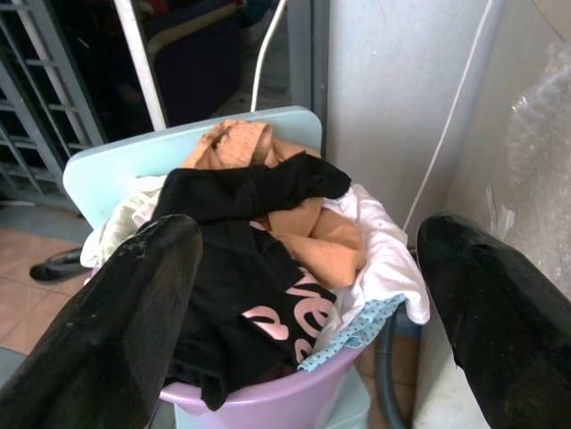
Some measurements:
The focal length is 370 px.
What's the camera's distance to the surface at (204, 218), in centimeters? 35.6
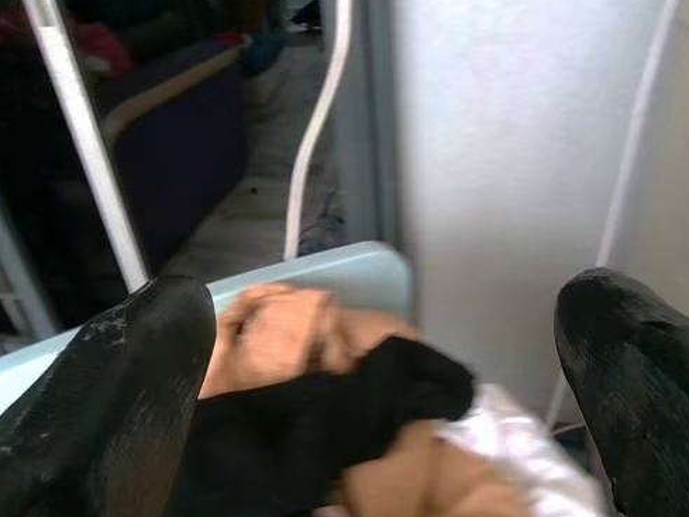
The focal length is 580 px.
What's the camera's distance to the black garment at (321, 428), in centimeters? 32.1
